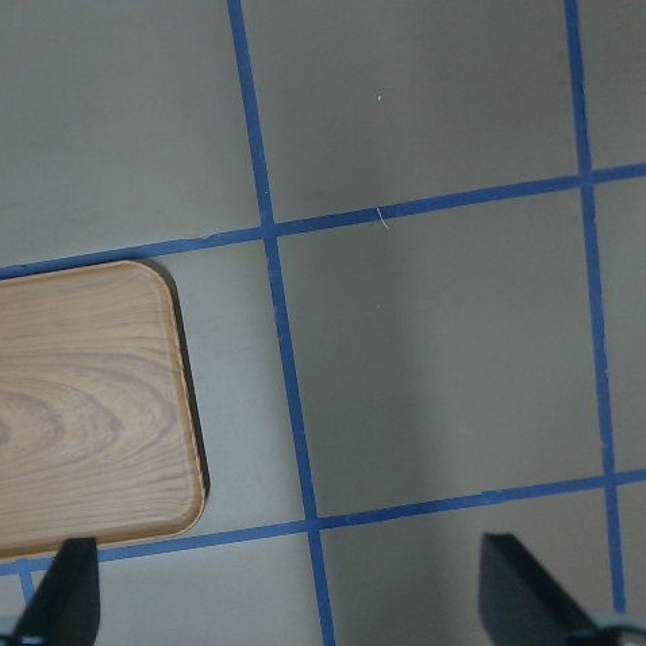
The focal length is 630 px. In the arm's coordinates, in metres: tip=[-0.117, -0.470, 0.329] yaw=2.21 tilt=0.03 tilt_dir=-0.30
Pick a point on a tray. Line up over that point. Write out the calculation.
Tray: at (3, 419)
Where the gripper would land: (262, 347)
Offset right in the image: about -0.207 m
Offset up in the image: about -0.057 m
Image right, in the arm's axes = (cos(yaw), sin(yaw)) = (cos(2.21), sin(2.21)) = (-0.597, 0.803)
Image up, in the arm's axes = (-sin(yaw), cos(yaw)) = (-0.803, -0.597)
Move = offset right * image right + offset up * image up = -0.207 * (-0.597, 0.803) + (-0.057) * (-0.803, -0.597) = (0.169, -0.132) m
New position = tip + move = (-0.117, -0.470) + (0.169, -0.132) = (0.052, -0.602) m
Distance to move = sqrt(0.169^2 + (-0.132)^2) = 0.214 m
Already lined up (within 0.02 m)? 0.214 >= 0.02, so no
